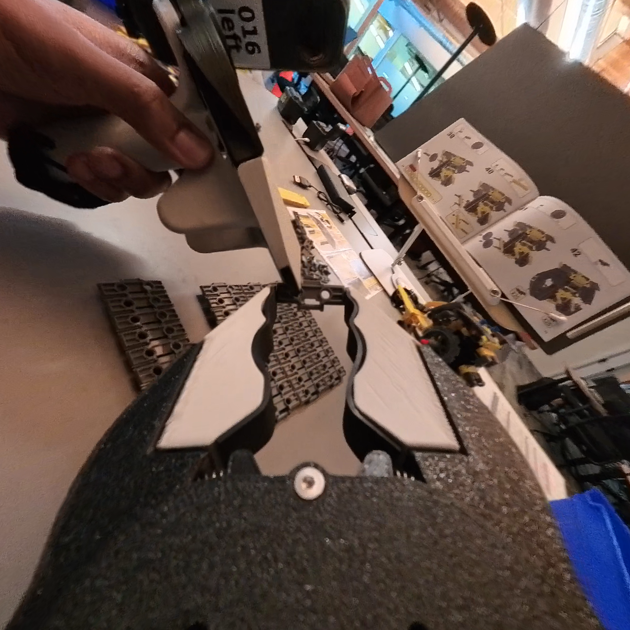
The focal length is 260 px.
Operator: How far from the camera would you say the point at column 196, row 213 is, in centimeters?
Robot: 13.0 cm.
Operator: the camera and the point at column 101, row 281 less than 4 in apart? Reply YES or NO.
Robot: NO.
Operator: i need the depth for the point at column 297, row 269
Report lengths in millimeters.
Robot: 139 mm.
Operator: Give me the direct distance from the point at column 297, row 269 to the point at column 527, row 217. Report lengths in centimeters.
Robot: 41.6 cm.
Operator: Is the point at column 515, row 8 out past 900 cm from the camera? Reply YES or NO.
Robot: NO.
